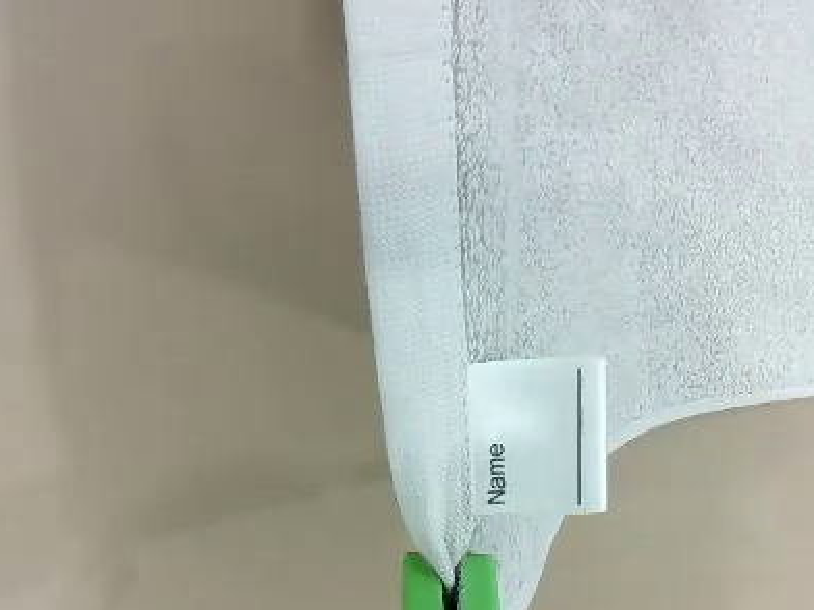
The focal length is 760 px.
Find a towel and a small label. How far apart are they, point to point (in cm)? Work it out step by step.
Towel: at (655, 127), depth ≈ 23.8 cm
Small label: at (534, 409), depth ≈ 15.5 cm
Gap across the image ≈ 11.2 cm
Depth gap = 23.8 − 15.5 = 8.3 cm
Distance = √(gap across the image² + depth gap²) = √(11.2² + 8.3²) = 13.9 cm
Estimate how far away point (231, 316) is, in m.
0.235
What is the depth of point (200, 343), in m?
0.235
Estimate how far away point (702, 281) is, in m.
0.266
